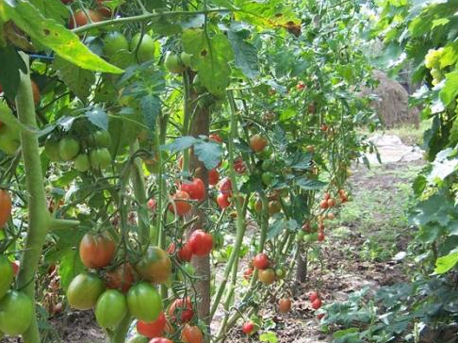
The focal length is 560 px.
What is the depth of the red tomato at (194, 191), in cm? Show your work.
Edge pixels: (180, 189), (205, 189)
Physical size ≈ 7.3 cm
Size in the image = 205 − 180 = 25 px
Distance = focal length × physical size ÷ size in the image = 560 × 7.3 ÷ 25 = 163.5 cm
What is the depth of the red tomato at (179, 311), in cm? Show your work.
Edge pixels: (167, 310), (193, 310)
Physical size ≈ 6.6 cm
Size in the image = 193 − 167 = 26 px
Distance = focal length × physical size ÷ size in the image = 560 × 6.6 ÷ 26 = 142.2 cm
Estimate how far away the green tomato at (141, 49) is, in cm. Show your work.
Edge pixels: (142, 34), (142, 62)
Physical size ≈ 5.2 cm
Size in the image = 62 − 34 = 28 px
Distance = focal length × physical size ÷ size in the image = 560 × 5.2 ÷ 28 = 104.0 cm
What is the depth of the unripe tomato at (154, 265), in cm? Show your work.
Edge pixels: (154, 246), (154, 283)
Physical size ≈ 6.4 cm
Size in the image = 283 − 246 = 37 px
Distance = focal length × physical size ÷ size in the image = 560 × 6.4 ÷ 37 = 96.9 cm
